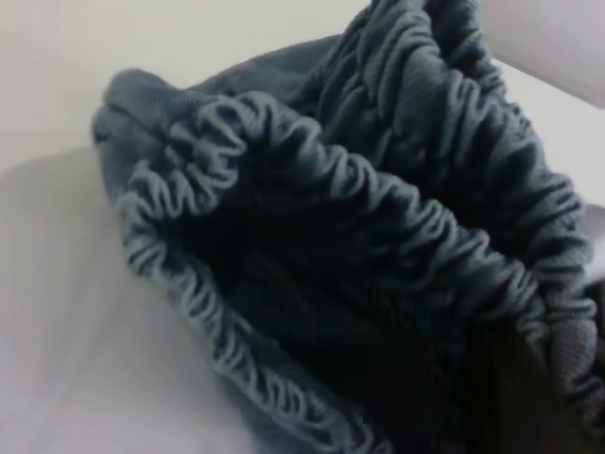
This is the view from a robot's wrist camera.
**please estimate depth for point (x=161, y=417)
Measure in cm. Return JSON.**
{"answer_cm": 31.0}

**please estimate depth for point (x=520, y=103)
Measure in cm. Return JSON.**
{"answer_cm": 64.6}

**please estimate depth for point (x=37, y=66)
Measure in cm. Return JSON.**
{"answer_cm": 31.7}

**please estimate depth for point (x=155, y=434)
Measure in cm. Return JSON.**
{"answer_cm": 30.6}

**please estimate depth for point (x=117, y=245)
Measure in cm. Return JSON.**
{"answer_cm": 31.9}

**please estimate depth for point (x=95, y=185)
Measure in cm. Return JSON.**
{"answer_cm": 32.1}

